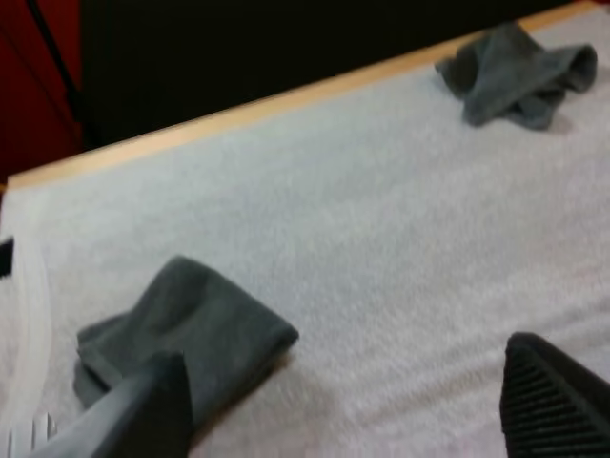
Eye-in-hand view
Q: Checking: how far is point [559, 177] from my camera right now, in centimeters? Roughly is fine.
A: about 62 cm
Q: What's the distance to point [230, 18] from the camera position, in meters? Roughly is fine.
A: about 1.08 m
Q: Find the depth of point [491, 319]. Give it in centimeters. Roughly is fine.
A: about 50 cm
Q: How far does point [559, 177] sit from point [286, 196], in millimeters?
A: about 296 mm
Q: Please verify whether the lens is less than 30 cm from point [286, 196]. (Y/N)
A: N
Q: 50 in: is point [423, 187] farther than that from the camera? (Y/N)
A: N
